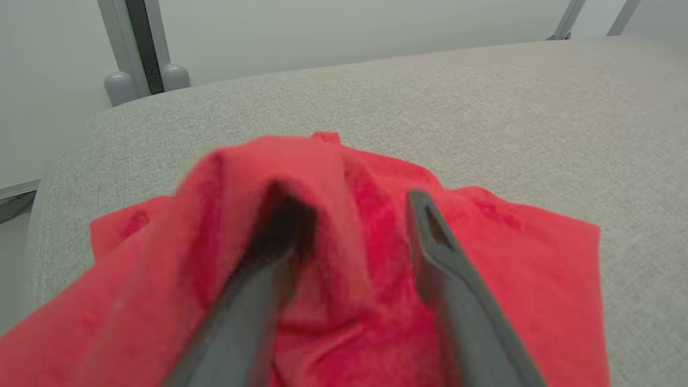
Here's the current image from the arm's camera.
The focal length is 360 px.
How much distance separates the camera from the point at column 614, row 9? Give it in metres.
The camera is 0.897 metres from the point at column 614, row 9.
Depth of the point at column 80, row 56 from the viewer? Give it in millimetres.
Its depth is about 497 millimetres.
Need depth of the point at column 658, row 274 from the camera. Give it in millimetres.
About 202 millimetres from the camera.
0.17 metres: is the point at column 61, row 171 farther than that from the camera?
yes
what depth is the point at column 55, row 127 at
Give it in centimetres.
Depth: 54.6 centimetres.
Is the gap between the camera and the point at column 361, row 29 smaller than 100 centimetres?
yes
